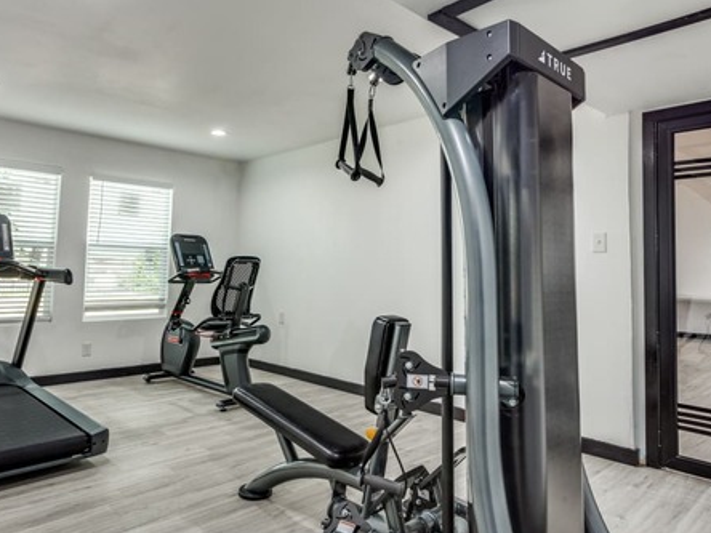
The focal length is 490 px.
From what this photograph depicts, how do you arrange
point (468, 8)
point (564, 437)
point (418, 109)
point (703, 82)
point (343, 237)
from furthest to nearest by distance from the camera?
point (343, 237)
point (418, 109)
point (703, 82)
point (468, 8)
point (564, 437)

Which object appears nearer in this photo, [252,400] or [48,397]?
[252,400]

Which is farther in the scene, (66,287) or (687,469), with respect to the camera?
(66,287)

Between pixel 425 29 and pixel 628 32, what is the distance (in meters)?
0.90

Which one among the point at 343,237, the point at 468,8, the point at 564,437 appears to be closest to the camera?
the point at 564,437

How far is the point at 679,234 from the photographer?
115 inches

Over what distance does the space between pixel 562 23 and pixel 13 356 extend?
14.0ft

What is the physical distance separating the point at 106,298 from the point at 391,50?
420 cm

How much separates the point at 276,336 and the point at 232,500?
3.03 metres

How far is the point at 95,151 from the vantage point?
4565mm

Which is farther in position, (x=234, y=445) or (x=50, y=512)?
(x=234, y=445)

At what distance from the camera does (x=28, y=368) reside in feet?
13.4

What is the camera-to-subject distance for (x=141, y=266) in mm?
4934

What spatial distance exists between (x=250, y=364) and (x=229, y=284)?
155 centimetres

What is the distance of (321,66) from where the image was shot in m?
2.99

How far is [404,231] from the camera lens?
4.08 meters

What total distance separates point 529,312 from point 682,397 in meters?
2.32

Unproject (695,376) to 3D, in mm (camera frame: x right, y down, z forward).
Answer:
(1943, 643, 2919)

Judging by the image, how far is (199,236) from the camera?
16.1 feet

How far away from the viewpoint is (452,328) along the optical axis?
1.29 m

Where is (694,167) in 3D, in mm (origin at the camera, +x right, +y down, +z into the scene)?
(1896, -550, 2928)

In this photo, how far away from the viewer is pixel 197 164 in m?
5.34

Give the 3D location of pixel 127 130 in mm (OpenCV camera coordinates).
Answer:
(-2071, -1224, 4344)
